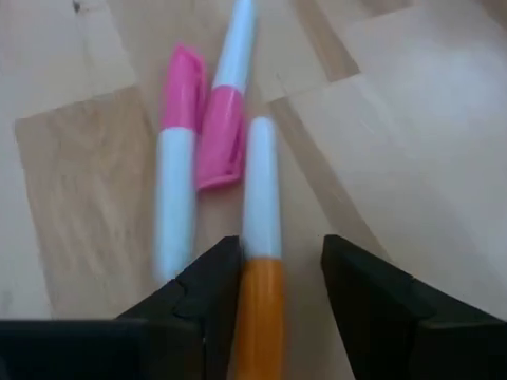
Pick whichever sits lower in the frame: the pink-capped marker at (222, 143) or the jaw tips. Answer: the jaw tips
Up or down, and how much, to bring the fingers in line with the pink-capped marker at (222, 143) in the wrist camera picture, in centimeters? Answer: 3.2 up
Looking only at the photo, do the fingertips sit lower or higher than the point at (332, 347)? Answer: higher
